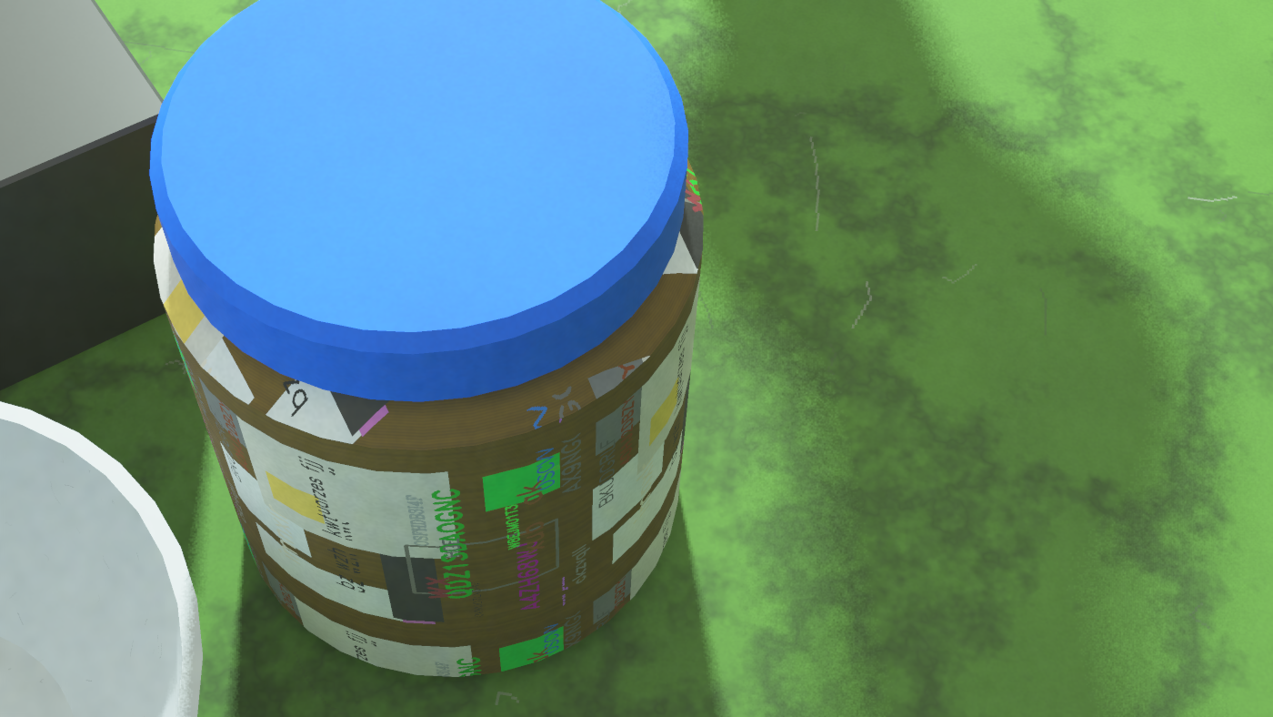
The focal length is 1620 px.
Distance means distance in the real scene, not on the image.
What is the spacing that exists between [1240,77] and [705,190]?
132 millimetres

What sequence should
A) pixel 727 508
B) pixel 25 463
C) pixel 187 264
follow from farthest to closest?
pixel 727 508 → pixel 25 463 → pixel 187 264

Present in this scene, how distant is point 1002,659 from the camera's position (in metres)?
0.29

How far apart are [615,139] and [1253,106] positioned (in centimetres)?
20.8

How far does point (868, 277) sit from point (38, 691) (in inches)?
7.09

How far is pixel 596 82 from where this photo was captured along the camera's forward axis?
0.23m

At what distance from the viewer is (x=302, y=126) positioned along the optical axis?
0.23 meters

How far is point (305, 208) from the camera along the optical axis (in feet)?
0.71

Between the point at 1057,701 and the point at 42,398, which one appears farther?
the point at 42,398

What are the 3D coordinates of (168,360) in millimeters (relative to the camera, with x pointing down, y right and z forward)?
(0, -94, 323)

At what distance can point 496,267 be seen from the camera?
21.2 centimetres

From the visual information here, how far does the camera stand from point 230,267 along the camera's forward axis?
21.1 cm

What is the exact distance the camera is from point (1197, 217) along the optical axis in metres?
0.35

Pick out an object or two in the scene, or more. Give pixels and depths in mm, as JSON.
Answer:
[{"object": "jar", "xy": [436, 313], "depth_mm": 207}]

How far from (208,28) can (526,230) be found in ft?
0.63

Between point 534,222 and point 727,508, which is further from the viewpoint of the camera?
point 727,508

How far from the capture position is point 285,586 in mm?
275

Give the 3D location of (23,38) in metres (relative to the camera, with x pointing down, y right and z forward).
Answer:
(-0.059, -0.114, 0.301)
